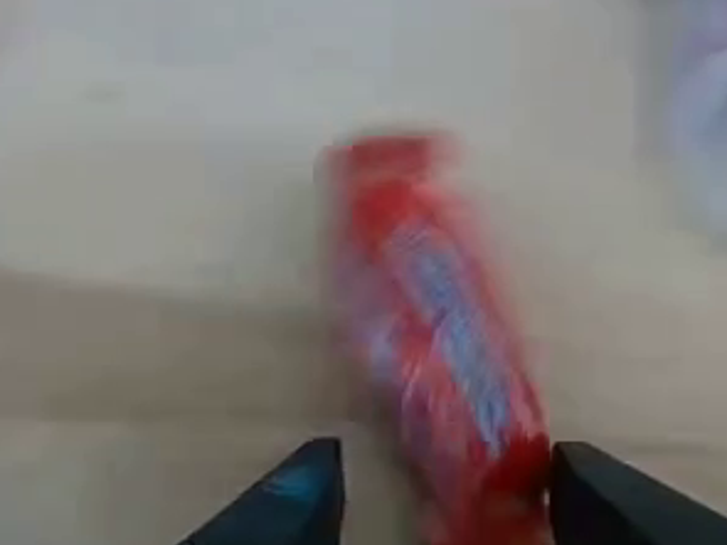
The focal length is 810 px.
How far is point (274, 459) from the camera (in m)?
0.113
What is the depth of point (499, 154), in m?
0.129
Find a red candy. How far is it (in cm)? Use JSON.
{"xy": [422, 316], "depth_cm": 11.1}
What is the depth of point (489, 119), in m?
0.130
